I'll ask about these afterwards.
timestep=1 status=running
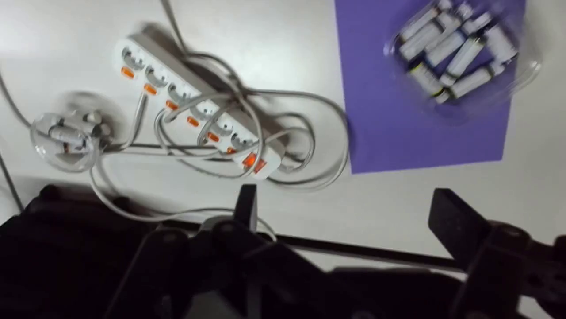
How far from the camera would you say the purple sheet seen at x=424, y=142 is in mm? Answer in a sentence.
Measured from the camera, the purple sheet seen at x=424, y=142 is 568 millimeters away.
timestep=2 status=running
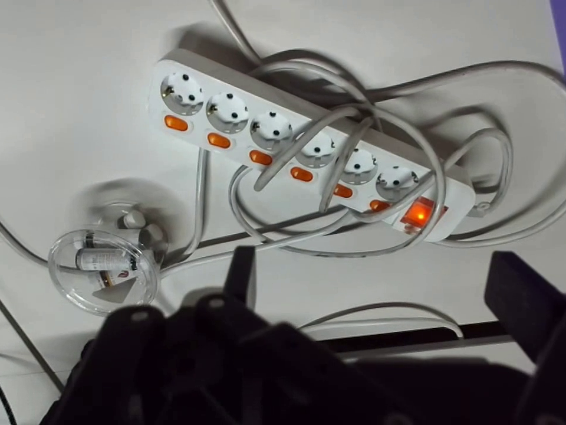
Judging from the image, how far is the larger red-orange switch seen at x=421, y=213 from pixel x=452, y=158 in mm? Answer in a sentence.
The distance separating the larger red-orange switch seen at x=421, y=213 and pixel x=452, y=158 is roughly 61 millimeters.
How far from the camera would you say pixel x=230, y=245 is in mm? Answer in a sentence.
From the lens, pixel x=230, y=245 is about 524 millimeters away.
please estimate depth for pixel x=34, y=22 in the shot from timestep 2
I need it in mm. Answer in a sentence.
The camera is separated from pixel x=34, y=22 in the shot from timestep 2 by 416 millimeters.
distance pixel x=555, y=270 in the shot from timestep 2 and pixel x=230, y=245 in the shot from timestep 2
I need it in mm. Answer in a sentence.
The distance separating pixel x=555, y=270 in the shot from timestep 2 and pixel x=230, y=245 in the shot from timestep 2 is roughly 390 millimeters.
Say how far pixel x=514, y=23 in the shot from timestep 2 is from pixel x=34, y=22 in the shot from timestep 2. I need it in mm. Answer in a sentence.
The 3D distance between pixel x=514, y=23 in the shot from timestep 2 and pixel x=34, y=22 in the shot from timestep 2 comes to 441 millimeters.
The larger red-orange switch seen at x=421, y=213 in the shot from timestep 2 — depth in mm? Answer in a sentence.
In camera coordinates, the larger red-orange switch seen at x=421, y=213 in the shot from timestep 2 has a depth of 413 millimeters.
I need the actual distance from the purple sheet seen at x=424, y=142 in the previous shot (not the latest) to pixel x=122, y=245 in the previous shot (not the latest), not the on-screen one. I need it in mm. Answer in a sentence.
The straight-line distance between the purple sheet seen at x=424, y=142 in the previous shot (not the latest) and pixel x=122, y=245 in the previous shot (not the latest) is 627 millimeters.
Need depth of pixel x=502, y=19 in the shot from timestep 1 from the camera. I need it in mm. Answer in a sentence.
From the lens, pixel x=502, y=19 in the shot from timestep 1 is about 453 millimeters away.
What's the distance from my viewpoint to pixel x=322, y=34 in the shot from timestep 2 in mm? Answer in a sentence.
Pixel x=322, y=34 in the shot from timestep 2 appears at a camera distance of 398 millimeters.
